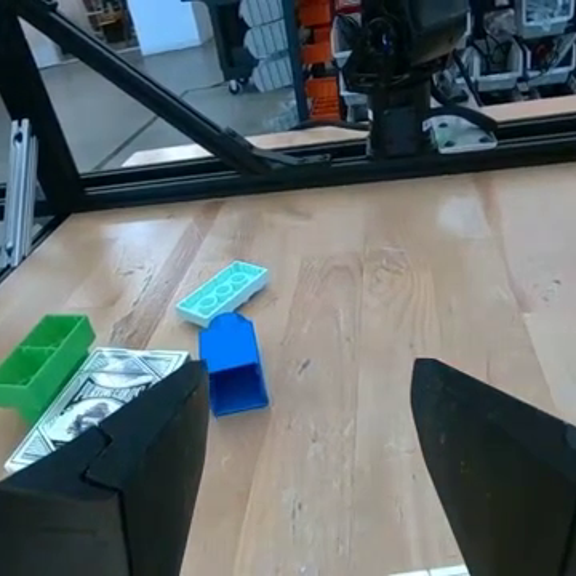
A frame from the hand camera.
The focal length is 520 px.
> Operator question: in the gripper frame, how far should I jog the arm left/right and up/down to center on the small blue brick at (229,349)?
Shift 1.0 in to the left and 2.8 in down.
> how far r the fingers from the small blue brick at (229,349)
It measures 6.7 in.
